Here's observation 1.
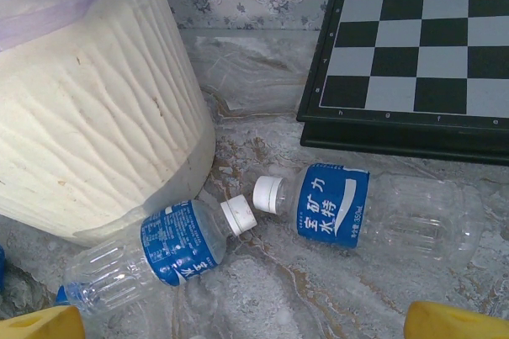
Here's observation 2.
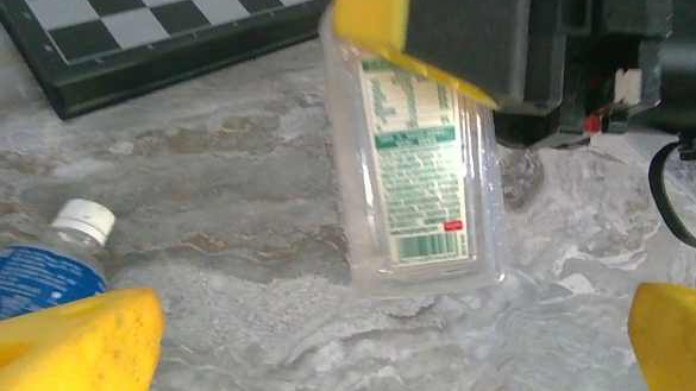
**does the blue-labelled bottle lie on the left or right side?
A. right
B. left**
B

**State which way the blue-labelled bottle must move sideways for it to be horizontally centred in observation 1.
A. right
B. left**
B

